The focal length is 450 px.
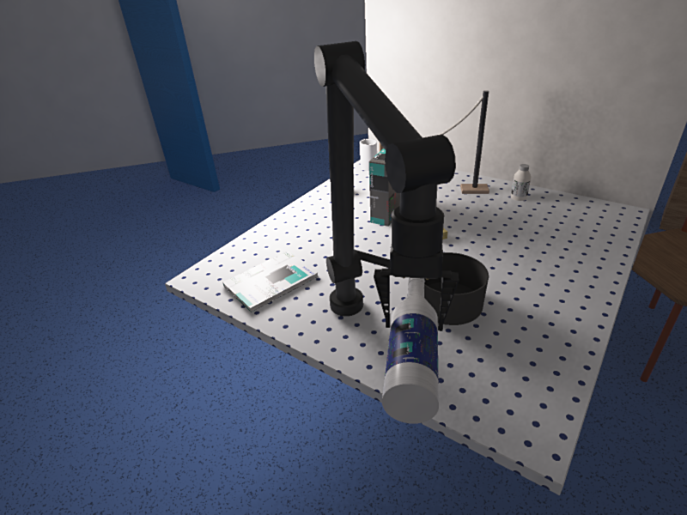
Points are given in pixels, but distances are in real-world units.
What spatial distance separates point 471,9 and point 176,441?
1.93 m

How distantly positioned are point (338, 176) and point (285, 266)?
45.7cm

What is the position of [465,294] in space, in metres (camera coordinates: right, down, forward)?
(0.274, 0.084, 1.019)

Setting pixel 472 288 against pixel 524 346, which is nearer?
pixel 524 346

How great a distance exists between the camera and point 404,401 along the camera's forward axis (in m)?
0.61

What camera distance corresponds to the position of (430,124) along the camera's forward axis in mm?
1754

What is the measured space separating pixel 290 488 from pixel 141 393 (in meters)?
0.86

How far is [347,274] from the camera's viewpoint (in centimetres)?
105.5

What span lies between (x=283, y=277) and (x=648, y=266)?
5.076 feet

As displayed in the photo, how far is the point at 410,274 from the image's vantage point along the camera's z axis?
2.154ft

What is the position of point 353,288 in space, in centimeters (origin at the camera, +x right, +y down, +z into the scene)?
(2.4, 7.6, 110.0)

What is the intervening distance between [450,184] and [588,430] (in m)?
1.10

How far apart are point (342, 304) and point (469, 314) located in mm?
300

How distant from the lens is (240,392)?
6.649 feet

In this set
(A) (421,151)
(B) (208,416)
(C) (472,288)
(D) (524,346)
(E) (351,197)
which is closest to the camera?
(A) (421,151)

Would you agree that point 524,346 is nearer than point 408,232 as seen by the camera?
No

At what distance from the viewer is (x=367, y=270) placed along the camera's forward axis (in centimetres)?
127.1

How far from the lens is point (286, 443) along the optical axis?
5.925ft

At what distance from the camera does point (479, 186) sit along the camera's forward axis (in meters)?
1.62

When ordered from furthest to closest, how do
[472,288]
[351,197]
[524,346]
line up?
[472,288] > [524,346] > [351,197]

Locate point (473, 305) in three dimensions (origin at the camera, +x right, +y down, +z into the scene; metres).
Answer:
(0.300, 0.112, 1.049)

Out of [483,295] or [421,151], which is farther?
[483,295]

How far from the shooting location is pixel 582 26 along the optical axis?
4.337 feet
